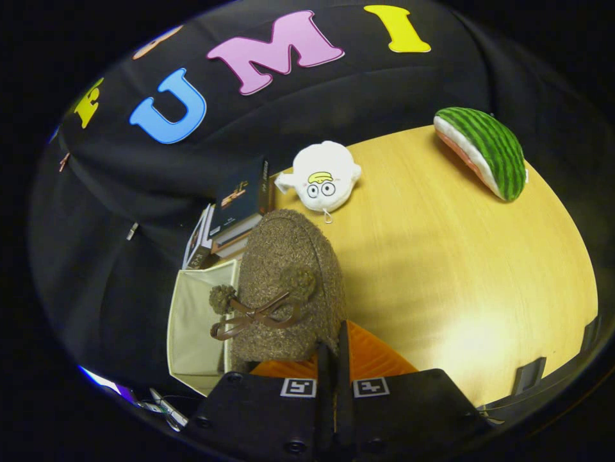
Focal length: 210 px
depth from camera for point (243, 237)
47.5 centimetres
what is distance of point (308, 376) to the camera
7.7 centimetres
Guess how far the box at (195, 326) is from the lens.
34.3 centimetres
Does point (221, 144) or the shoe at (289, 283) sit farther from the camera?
Point (221, 144)
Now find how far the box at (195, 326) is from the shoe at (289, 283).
36.0 centimetres
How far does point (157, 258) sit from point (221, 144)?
78.6 centimetres
